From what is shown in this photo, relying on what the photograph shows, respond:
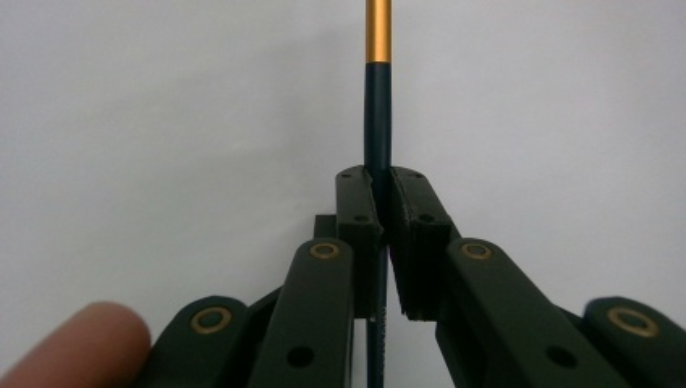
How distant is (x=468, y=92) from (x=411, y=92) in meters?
0.027

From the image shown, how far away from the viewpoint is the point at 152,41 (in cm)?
14.7

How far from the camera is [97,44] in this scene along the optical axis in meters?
0.144

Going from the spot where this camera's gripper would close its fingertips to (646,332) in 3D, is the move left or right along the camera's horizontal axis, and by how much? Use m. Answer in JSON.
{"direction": "right", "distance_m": 0.037}

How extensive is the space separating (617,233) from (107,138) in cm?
23.6

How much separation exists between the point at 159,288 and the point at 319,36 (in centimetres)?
12.9

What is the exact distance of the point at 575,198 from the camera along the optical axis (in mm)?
167

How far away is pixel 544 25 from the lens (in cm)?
16.6

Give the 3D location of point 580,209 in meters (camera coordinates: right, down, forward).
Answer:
(0.113, 0.007, 0.167)

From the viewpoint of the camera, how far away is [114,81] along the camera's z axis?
144mm

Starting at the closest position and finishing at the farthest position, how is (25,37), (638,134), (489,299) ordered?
(489,299) → (25,37) → (638,134)

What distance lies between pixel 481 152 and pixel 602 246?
7.6cm

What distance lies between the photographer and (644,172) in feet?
0.563

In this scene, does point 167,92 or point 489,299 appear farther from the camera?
point 167,92

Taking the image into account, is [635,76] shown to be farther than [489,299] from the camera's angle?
Yes

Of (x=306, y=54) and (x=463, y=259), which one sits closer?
(x=463, y=259)

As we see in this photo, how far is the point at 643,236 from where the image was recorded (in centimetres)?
17.1

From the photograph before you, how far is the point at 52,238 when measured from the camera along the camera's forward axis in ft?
0.459

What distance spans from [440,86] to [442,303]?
113 millimetres

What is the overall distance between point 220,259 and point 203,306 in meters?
0.092

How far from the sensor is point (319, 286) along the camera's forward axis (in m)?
0.062

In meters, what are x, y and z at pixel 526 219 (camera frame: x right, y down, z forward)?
(0.086, 0.012, 0.164)

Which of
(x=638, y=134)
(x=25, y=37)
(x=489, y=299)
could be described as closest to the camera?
(x=489, y=299)

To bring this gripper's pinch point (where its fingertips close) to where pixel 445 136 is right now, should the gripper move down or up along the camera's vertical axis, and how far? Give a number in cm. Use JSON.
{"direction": "up", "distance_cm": 2.8}

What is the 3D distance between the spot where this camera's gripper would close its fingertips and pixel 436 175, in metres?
0.059

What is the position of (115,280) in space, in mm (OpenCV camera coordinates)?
(-93, 36, 143)

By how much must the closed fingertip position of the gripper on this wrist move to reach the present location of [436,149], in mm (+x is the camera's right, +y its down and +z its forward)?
(32, -22, 48)
